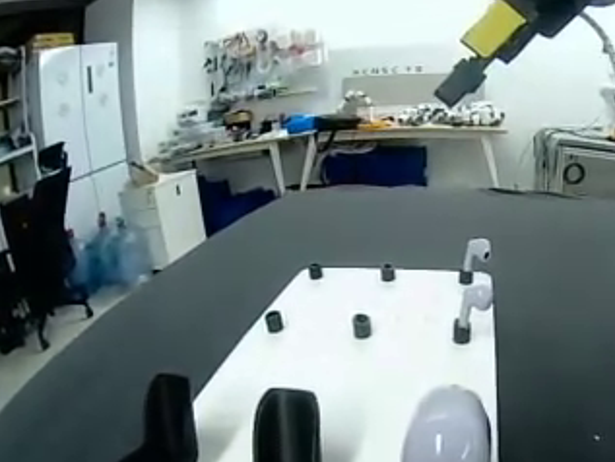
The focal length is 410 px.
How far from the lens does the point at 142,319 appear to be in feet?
1.14

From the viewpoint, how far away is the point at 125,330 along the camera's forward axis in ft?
1.09

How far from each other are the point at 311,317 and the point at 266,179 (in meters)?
3.16

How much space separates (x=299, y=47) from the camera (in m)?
3.14

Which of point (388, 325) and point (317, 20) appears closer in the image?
point (388, 325)

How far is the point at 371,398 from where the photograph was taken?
0.19 m

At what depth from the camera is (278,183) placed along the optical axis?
2964 mm

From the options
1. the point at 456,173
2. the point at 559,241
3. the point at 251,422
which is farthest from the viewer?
the point at 456,173

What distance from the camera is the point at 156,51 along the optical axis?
132.45 inches

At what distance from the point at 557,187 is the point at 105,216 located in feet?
10.57

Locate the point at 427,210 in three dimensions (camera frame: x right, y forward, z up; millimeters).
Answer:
(158, 532, 29)

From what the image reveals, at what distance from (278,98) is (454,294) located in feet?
10.76

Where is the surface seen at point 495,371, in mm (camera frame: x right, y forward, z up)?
(104, 201, -77)

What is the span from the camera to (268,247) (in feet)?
1.53

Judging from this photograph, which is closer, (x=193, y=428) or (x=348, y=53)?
(x=193, y=428)

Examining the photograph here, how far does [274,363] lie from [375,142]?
9.053ft

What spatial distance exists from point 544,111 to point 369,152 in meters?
1.28

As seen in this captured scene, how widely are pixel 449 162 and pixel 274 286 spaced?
282.1 centimetres

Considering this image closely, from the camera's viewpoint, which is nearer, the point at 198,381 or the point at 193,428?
the point at 193,428

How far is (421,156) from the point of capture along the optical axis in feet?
9.13

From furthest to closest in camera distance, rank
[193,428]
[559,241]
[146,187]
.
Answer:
[146,187] > [559,241] > [193,428]

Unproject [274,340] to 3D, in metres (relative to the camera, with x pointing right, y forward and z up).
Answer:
(-0.023, 0.258, -0.069)

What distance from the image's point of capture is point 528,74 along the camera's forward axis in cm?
248.6
